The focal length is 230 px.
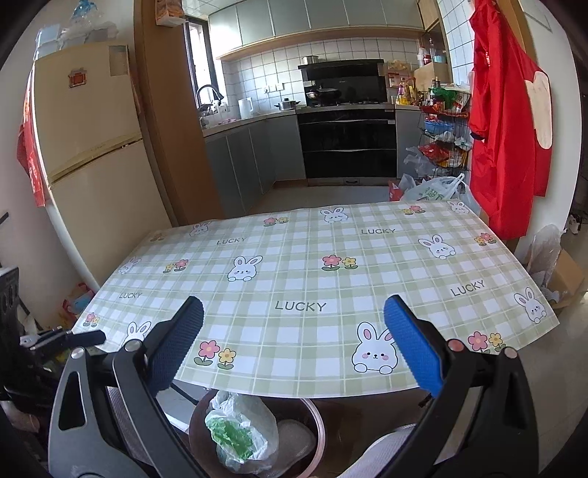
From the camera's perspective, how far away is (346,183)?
2213mm

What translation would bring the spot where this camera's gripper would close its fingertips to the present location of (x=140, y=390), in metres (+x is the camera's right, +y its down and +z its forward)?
(-0.049, 0.011, -0.084)

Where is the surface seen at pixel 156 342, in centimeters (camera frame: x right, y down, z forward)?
(-5.6, 4.3, 7.1)

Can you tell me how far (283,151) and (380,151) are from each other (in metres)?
0.96

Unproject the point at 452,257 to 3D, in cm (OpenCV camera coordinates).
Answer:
(37.5, 5.1, 44.1)

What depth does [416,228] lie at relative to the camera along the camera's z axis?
0.56m

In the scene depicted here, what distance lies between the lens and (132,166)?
732 mm

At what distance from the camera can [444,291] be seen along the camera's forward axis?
0.37 m

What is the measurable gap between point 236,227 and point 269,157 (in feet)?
5.46

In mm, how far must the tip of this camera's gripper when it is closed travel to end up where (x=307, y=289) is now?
329

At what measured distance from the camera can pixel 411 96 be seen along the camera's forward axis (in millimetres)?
1631

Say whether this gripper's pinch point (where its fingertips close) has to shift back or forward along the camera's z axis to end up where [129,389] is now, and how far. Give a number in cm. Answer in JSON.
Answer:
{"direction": "back", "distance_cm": 8.5}

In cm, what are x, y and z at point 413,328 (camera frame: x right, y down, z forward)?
(5.1, 4.0, 8.2)

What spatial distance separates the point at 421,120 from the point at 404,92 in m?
0.32

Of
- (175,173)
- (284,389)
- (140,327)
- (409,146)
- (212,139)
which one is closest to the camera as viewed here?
(284,389)

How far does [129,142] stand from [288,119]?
160.9cm

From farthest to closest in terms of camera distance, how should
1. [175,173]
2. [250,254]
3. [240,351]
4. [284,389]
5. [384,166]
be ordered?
1. [384,166]
2. [175,173]
3. [250,254]
4. [240,351]
5. [284,389]

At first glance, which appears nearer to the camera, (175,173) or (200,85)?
(175,173)

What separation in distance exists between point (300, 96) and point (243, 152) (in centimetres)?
123.4

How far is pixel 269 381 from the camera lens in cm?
28.8

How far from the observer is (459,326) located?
0.29 metres

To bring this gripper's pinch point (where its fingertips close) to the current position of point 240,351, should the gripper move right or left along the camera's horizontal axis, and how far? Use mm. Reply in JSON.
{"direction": "left", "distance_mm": 92}

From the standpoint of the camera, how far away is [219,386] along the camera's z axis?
0.929 feet

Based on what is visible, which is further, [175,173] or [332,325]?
[175,173]

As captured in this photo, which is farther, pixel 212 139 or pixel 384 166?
pixel 384 166

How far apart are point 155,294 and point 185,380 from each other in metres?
0.28

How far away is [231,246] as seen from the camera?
632 mm
